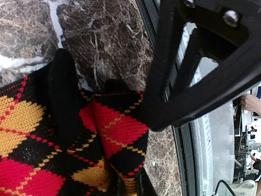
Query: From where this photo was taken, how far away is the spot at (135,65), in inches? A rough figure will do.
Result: Approximately 5 in.
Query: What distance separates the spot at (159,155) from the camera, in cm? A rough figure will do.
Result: Estimated at 13 cm.
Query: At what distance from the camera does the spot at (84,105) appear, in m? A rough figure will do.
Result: Roughly 0.08 m.
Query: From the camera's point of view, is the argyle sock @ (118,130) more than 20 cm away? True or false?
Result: false
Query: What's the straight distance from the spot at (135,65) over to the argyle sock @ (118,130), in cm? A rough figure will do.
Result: I'd say 7 cm.
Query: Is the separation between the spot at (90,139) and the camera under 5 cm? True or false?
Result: false
